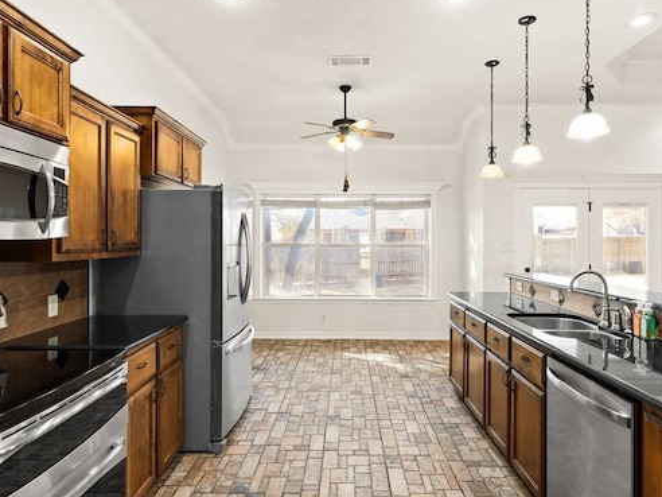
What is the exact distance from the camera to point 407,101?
5.39 metres

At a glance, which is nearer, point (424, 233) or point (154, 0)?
point (154, 0)

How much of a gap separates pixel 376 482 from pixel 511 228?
3.90m

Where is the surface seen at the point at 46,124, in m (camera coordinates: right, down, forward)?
(-1.23, -0.53, 2.02)

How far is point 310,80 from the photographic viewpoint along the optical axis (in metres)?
4.72

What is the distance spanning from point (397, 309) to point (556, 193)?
2.72 m

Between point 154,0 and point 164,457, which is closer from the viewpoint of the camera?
point 164,457

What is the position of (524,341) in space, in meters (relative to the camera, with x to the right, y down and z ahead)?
(1.07, 0.52, 2.49)

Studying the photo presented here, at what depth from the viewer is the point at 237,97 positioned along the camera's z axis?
5370 mm

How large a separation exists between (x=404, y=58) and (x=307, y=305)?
3947 millimetres

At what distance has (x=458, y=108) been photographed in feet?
18.6

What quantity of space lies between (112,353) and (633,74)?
555 centimetres

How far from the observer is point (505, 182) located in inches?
221

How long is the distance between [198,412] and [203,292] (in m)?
0.81

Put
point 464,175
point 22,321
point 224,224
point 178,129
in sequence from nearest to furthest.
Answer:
point 22,321
point 224,224
point 178,129
point 464,175

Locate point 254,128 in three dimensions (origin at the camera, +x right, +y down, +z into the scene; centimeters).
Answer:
(-108, -170, 655)

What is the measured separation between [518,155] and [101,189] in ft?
9.63

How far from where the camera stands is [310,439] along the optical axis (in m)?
3.31

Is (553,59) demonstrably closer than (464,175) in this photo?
Yes

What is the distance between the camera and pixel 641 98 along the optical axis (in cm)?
522

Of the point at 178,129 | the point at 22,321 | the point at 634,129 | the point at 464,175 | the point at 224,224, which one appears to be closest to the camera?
the point at 22,321

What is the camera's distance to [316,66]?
4360 millimetres

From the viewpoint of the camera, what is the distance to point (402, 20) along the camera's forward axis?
3.45 m
